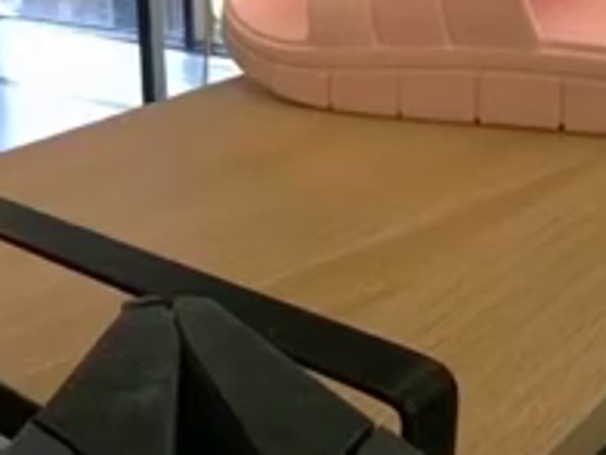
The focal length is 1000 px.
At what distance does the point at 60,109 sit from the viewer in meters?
3.019

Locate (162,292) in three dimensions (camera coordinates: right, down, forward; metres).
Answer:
(-0.021, 0.009, 0.144)

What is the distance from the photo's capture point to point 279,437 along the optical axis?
7.4 centimetres

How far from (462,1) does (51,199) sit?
0.436ft

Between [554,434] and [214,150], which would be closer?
[554,434]

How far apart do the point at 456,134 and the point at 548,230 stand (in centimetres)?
6.7

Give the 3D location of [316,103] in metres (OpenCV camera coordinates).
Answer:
(0.003, -0.040, 0.328)

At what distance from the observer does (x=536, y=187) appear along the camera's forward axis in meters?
0.274

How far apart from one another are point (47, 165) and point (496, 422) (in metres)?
0.159

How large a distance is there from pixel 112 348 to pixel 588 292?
0.153 m

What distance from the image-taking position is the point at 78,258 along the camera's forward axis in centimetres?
15.2

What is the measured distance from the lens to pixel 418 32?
30.9 centimetres

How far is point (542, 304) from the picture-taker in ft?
0.711

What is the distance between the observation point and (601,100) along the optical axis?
303mm

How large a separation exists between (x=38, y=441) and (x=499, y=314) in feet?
0.503

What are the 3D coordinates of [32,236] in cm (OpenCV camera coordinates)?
(-4.4, 0.2, 15.8)

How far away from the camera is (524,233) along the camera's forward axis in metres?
0.249

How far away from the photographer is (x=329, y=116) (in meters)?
0.325

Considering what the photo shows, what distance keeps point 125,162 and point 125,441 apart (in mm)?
223
